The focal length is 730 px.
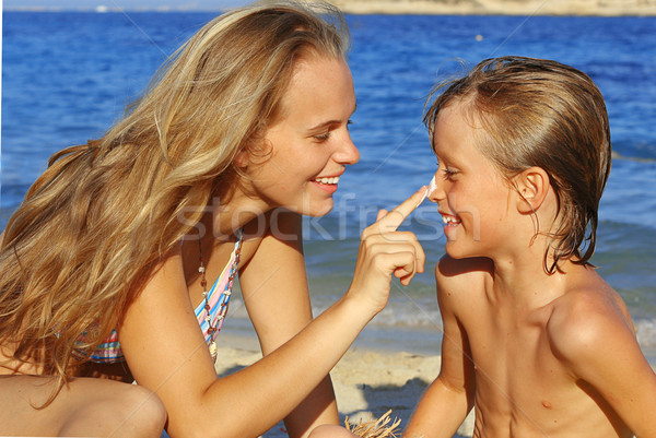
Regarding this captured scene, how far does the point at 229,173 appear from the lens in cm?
259

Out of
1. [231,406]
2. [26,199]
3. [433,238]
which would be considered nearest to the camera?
[231,406]

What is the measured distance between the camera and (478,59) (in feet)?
52.9

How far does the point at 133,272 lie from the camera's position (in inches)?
88.1

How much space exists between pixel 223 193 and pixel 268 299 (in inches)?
22.2

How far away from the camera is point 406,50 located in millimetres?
19625

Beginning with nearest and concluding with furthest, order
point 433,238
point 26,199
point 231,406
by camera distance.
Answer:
point 231,406
point 26,199
point 433,238

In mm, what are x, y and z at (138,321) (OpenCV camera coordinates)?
(-596, 323, 2283)

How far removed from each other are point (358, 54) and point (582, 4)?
27206 mm

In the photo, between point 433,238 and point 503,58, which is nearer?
point 503,58

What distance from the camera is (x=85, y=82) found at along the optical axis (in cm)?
1424

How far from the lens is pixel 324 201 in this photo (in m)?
2.58

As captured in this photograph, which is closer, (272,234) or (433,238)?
(272,234)

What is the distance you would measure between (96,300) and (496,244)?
130 centimetres

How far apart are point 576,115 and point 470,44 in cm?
2139

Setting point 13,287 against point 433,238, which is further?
point 433,238

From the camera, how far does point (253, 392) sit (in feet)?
7.18

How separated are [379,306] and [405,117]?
28.3ft

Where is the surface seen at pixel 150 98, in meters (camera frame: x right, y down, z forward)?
(-0.62, -0.42, 2.53)

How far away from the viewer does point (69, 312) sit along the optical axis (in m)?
2.28

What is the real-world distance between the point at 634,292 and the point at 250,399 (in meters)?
3.59

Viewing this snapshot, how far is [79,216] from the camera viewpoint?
235 cm

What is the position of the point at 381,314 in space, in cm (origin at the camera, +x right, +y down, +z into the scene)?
(35, 63, 484)
